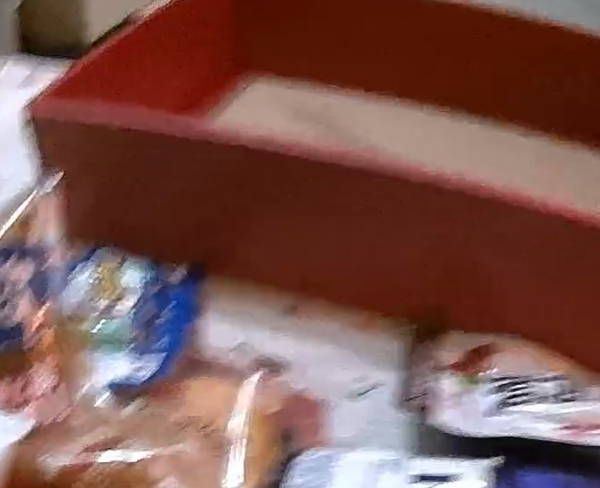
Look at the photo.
Q1. Is the spot at pixel (42, 78) nearer the camera than the spot at pixel (246, 352), or is it the reverse?
A1. the spot at pixel (246, 352)

Q2. Is the spot at pixel (216, 324) nearer the camera than the spot at pixel (273, 415), or is it the reverse?
A2. the spot at pixel (273, 415)

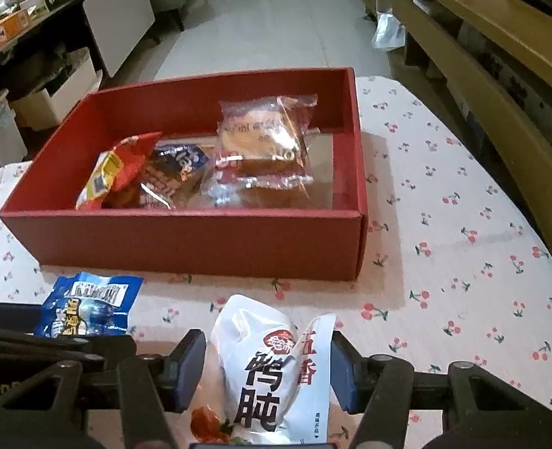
Q3. Is the spot at pixel (51, 297) nearer the camera than the spot at pixel (491, 191), or is it the reverse?
A3. the spot at pixel (51, 297)

Q4. Is the spot at pixel (514, 355) nearer the camera than the spot at pixel (270, 87), or is it the reverse?
A4. the spot at pixel (514, 355)

